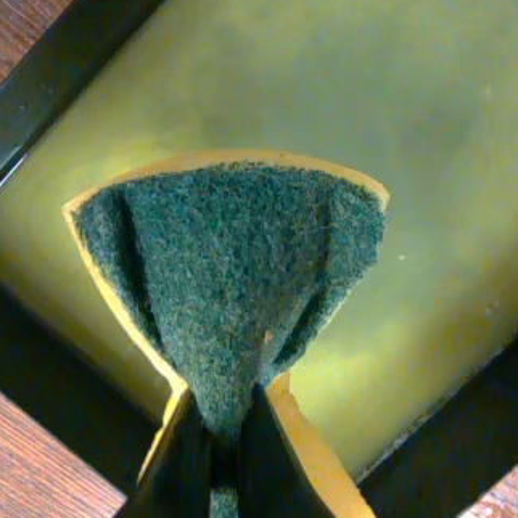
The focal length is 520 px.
Input: Does the direction the gripper faces take it within 4cm of the green-and-yellow sponge near (229, 263)?
Output: yes
